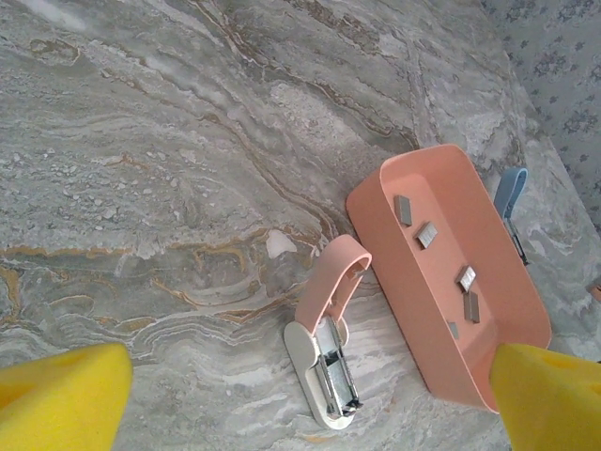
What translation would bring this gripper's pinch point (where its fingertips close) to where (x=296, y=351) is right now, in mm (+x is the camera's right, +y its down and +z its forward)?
(-6, 35, 111)

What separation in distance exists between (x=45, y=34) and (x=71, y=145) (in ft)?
0.214

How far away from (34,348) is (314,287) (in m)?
0.121

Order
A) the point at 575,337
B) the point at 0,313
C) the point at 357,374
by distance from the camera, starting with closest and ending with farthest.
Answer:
the point at 0,313, the point at 357,374, the point at 575,337

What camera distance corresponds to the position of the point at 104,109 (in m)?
0.197

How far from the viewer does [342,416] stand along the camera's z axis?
20.1 cm

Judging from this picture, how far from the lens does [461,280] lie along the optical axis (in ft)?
1.035

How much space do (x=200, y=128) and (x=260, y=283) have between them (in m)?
0.102

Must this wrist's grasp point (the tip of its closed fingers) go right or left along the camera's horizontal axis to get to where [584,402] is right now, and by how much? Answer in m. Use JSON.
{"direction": "right", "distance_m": 0.047}

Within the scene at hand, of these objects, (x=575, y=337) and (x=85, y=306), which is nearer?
(x=85, y=306)

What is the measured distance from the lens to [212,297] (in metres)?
0.197

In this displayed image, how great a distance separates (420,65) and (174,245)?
1.200ft

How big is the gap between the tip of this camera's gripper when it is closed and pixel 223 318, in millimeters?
113

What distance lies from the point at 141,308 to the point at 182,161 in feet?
0.284

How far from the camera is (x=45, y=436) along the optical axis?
0.066 metres

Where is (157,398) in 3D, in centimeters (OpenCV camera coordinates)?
(-6.7, 7.8, 16.6)

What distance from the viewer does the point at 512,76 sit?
602mm

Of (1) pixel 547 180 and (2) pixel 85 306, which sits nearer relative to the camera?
(2) pixel 85 306

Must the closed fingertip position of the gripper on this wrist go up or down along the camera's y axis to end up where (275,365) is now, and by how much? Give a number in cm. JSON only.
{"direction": "down", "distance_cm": 4.2}

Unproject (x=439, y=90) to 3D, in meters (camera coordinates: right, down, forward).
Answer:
(0.159, -0.160, 0.433)

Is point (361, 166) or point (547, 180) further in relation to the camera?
point (547, 180)

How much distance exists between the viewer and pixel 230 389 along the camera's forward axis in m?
0.185

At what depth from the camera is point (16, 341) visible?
0.476 feet

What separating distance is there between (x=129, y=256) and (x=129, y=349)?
4.4 centimetres

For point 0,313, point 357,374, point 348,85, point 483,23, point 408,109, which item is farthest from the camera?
point 483,23

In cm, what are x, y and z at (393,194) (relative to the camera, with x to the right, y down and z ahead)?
(7.5, -2.7, 31.1)

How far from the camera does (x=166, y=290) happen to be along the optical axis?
0.184 m
